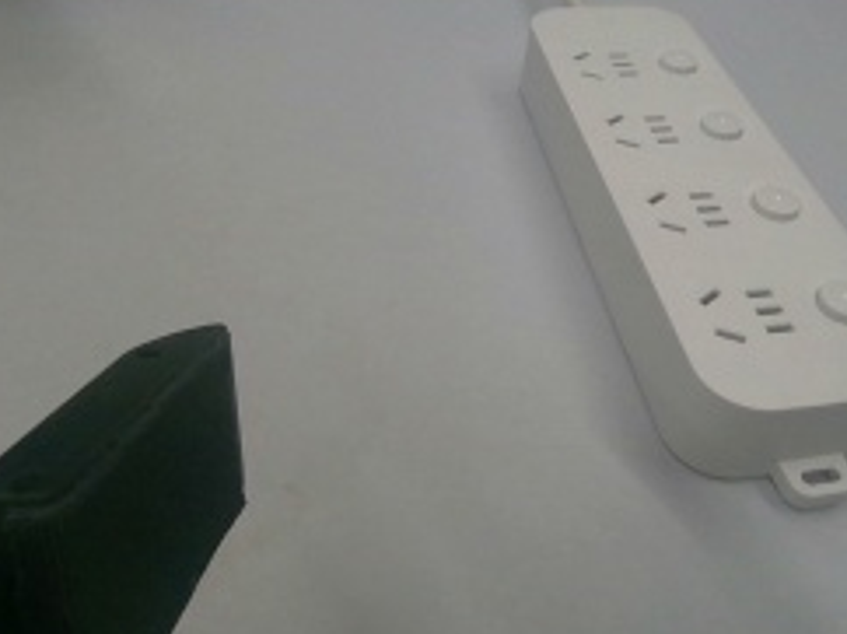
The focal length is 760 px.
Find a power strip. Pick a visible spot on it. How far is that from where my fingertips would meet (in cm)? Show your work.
Where the fingertips would meet: at (528, 355), depth ≈ 11.2 cm
Power strip: at (754, 309), depth ≈ 19.9 cm
Ahead = object depth − fingertip depth = 19.9 − 11.2 = 8.7 cm
Right of the fingertips ≈ 6.6 cm
Down from the fingertips ≈ -0.7 cm
Straight-line distance = √(ahead² + right² + down²) = √(8.7² + 6.6² + (-0.7)²) = 10.9 cm
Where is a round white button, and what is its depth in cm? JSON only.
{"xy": [841, 299], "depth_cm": 20.2}
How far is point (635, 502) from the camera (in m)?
0.19
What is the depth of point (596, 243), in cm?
24.3
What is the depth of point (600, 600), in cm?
17.6
